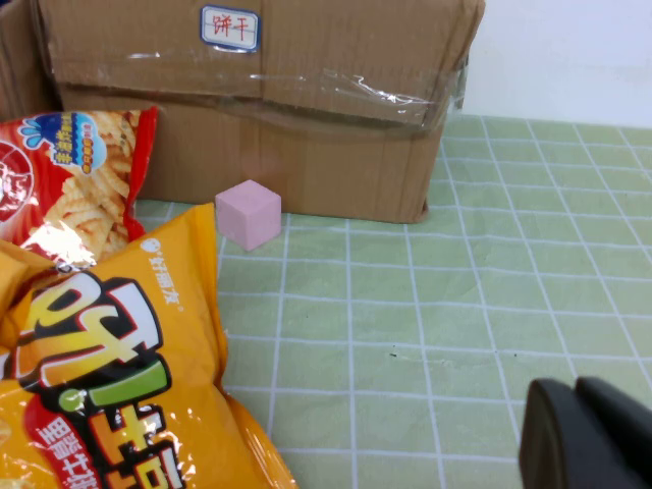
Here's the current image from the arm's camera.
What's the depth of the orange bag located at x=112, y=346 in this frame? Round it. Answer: 0.28 m, roughly.
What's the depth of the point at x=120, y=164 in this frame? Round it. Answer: 0.42 m, roughly.
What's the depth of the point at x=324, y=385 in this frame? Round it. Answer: 0.38 m, roughly.
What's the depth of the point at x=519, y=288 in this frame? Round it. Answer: 0.47 m, roughly.
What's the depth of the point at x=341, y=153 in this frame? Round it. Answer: 0.47 m, roughly.
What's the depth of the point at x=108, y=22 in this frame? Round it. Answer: 0.41 m, roughly.
